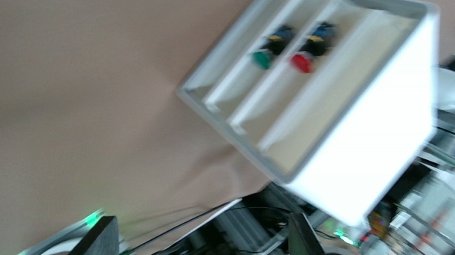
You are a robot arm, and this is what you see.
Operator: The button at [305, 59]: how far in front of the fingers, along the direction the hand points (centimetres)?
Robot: 26.6 centimetres in the pointing direction.
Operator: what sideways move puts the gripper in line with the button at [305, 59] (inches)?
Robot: Around 5.1 inches right.
